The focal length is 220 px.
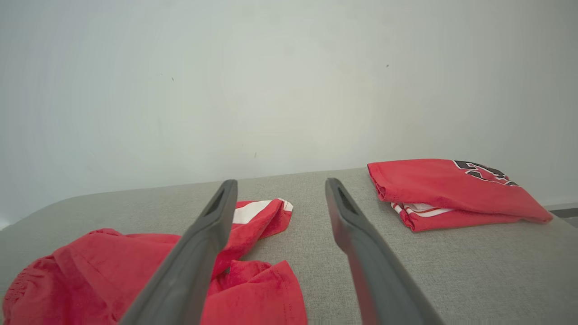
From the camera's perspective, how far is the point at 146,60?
591 mm

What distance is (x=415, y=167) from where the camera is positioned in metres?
0.380

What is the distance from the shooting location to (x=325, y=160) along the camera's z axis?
66.9 centimetres

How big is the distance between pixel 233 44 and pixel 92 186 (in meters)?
0.692

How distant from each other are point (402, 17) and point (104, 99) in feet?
2.770

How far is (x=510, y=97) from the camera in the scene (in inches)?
22.26

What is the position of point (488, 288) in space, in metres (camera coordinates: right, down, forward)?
(0.194, 0.106, 0.206)

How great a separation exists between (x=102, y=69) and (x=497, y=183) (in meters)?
0.938

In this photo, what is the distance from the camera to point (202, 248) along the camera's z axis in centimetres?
7.3

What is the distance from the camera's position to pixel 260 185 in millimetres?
461

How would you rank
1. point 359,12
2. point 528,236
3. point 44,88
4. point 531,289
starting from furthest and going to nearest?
point 44,88
point 359,12
point 528,236
point 531,289

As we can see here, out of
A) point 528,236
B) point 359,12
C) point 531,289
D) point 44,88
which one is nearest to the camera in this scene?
point 531,289

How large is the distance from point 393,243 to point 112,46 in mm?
815

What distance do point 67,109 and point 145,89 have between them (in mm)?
284

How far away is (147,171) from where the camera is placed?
2.374ft

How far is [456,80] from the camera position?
1.844ft

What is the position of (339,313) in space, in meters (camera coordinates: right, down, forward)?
(0.047, 0.125, 0.203)

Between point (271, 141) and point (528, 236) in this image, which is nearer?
point (528, 236)

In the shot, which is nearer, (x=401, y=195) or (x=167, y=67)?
(x=401, y=195)

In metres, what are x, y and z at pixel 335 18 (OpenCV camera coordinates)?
(0.113, -0.392, 0.529)

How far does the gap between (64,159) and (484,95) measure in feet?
4.289

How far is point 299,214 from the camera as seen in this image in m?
0.340

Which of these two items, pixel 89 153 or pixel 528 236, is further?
pixel 89 153
